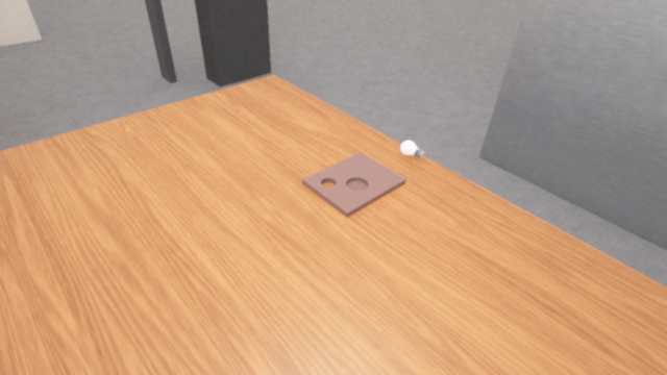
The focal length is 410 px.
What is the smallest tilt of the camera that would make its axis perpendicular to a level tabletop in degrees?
52 degrees

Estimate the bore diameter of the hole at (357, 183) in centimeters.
3.4 centimetres

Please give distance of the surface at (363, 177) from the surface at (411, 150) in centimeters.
11.0 centimetres

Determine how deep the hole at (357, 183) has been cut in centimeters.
0.7 centimetres

